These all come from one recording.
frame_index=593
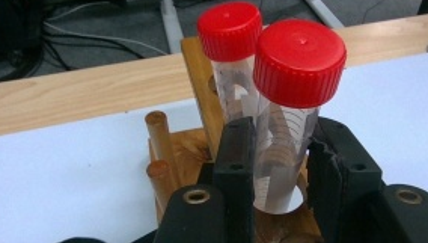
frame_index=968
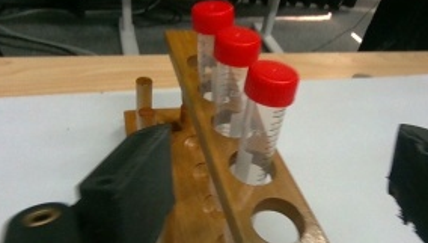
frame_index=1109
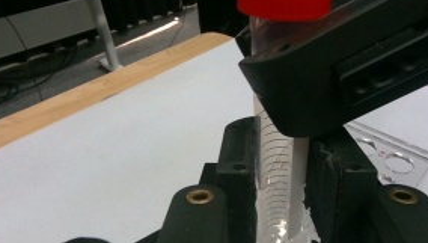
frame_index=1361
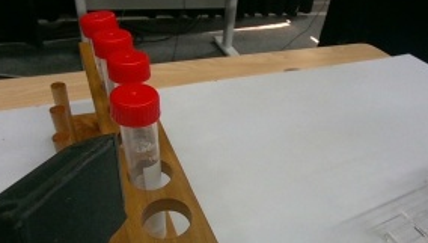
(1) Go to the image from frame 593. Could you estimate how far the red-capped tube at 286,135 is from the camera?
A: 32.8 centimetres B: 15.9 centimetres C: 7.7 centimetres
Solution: C: 7.7 centimetres
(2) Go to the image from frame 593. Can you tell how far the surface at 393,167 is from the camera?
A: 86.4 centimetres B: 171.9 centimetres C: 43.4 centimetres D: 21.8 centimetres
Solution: D: 21.8 centimetres
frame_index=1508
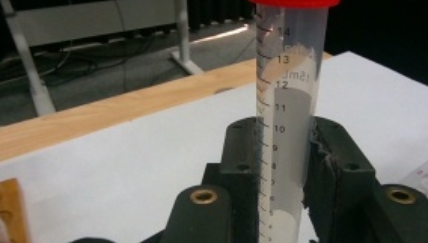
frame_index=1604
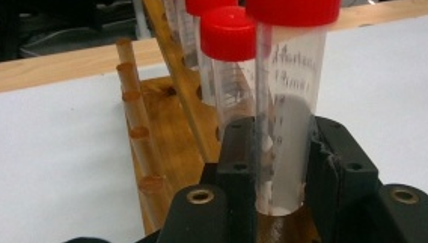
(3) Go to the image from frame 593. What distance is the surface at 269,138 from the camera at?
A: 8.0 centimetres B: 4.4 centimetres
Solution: A: 8.0 centimetres
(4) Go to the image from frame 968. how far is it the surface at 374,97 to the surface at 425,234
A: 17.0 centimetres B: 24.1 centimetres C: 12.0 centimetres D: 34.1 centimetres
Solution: D: 34.1 centimetres
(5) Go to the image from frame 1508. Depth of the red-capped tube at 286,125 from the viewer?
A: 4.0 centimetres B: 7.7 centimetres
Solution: B: 7.7 centimetres
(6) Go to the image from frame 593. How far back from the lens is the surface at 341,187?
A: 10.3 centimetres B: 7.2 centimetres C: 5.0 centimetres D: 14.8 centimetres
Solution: B: 7.2 centimetres
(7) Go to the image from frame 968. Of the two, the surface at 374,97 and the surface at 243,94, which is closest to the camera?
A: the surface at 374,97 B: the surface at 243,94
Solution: B: the surface at 243,94
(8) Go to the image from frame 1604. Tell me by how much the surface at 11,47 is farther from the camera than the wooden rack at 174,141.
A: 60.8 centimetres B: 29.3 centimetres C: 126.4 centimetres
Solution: C: 126.4 centimetres
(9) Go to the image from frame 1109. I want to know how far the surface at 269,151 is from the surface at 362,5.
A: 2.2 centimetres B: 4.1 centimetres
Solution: B: 4.1 centimetres
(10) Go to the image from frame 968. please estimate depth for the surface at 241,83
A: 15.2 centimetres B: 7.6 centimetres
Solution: A: 15.2 centimetres
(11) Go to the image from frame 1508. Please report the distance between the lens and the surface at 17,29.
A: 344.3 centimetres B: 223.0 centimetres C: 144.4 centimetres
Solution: C: 144.4 centimetres
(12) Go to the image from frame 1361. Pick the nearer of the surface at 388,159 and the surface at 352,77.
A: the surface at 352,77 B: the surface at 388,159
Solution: B: the surface at 388,159
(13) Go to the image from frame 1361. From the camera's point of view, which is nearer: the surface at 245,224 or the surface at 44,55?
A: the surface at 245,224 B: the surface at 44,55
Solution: A: the surface at 245,224
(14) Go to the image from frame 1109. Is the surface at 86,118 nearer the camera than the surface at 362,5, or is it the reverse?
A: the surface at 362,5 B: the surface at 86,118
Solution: A: the surface at 362,5
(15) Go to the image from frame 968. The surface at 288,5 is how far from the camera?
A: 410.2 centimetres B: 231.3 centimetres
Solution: B: 231.3 centimetres
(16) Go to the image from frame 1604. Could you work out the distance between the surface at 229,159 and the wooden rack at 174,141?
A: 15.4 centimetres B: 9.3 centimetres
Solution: A: 15.4 centimetres
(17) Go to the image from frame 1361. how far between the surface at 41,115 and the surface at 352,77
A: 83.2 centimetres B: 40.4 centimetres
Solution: B: 40.4 centimetres
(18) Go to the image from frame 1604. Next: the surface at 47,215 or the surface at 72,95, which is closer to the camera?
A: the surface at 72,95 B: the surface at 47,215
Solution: B: the surface at 47,215
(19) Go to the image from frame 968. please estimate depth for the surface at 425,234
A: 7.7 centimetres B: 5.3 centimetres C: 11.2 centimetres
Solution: A: 7.7 centimetres
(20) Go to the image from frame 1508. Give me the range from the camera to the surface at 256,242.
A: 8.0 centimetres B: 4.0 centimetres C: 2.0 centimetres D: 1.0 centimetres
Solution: A: 8.0 centimetres
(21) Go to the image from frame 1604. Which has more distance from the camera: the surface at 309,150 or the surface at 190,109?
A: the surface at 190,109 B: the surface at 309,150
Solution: A: the surface at 190,109
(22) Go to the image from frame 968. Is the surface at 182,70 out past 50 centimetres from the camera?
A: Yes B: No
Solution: B: No
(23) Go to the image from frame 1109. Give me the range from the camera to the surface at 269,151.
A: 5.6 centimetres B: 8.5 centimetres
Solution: B: 8.5 centimetres
